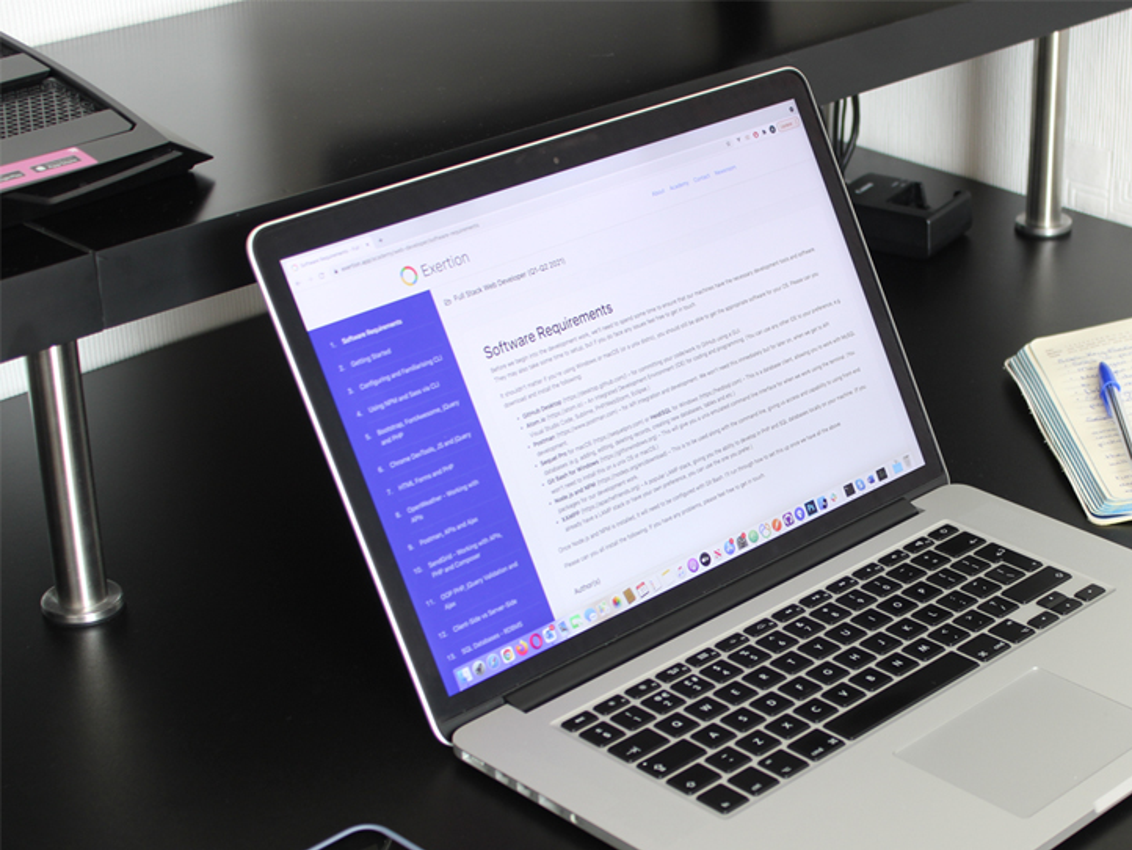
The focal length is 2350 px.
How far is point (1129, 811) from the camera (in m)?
0.955
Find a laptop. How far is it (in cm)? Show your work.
Pixel: (731, 535)
Edges: (319, 209), (1076, 827)
Size in pixels = √((1076 − 319)² + (827 − 209)²) = 977 px
True size ≈ 42.1 cm
Depth = focal length × true size / size in pixels = 2350 × 42.1 / 977 = 101.3 cm
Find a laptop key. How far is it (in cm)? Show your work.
Pixel: (900, 695)
Edges: (831, 731), (968, 659)
Size in pixels = √((968 − 831)² + (731 − 659)²) = 155 px
True size ≈ 6.5 cm
Depth = focal length × true size / size in pixels = 2350 × 6.5 / 155 = 98.5 cm
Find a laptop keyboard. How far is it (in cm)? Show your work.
Pixel: (830, 664)
Edges: (618, 756), (1062, 571)
Size in pixels = √((1062 − 618)² + (756 − 571)²) = 481 px
True size ≈ 20.7 cm
Depth = focal length × true size / size in pixels = 2350 × 20.7 / 481 = 101.1 cm
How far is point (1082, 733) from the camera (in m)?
0.976
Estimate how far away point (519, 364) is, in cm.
101.2
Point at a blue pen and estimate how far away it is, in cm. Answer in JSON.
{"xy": [1121, 422], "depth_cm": 119.5}
